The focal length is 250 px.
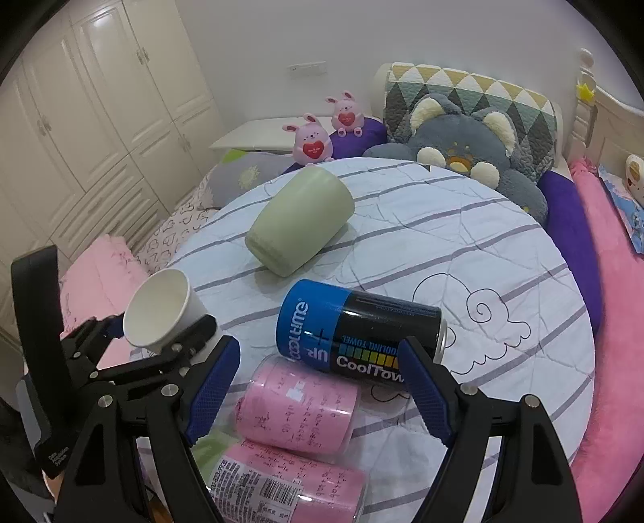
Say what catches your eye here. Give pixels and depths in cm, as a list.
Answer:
- round table (503, 257): 21.2 cm
- cup (160, 312): 19.0 cm
- grey plush bear (463, 156): 58.5 cm

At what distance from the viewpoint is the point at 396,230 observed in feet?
0.873

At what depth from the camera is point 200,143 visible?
1.558 metres

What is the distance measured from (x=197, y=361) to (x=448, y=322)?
0.652ft

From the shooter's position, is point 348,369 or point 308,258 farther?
point 308,258

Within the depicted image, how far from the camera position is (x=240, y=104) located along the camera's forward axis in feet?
4.574

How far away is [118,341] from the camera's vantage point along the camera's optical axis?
1.658 ft

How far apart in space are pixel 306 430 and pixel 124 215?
71.51 inches

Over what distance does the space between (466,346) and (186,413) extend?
20.1cm

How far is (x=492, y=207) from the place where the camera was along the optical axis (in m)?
0.255

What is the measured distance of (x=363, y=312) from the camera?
0.152 metres

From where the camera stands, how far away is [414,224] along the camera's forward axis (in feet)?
0.871

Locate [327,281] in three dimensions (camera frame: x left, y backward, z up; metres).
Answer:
(-0.010, -0.246, -0.006)

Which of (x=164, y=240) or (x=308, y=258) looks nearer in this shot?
(x=308, y=258)

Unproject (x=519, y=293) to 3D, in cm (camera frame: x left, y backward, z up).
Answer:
(-20.0, -18.5, -1.7)

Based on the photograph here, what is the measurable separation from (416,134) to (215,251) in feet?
2.351

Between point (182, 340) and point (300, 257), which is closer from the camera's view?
point (182, 340)

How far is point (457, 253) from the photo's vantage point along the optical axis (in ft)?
0.754
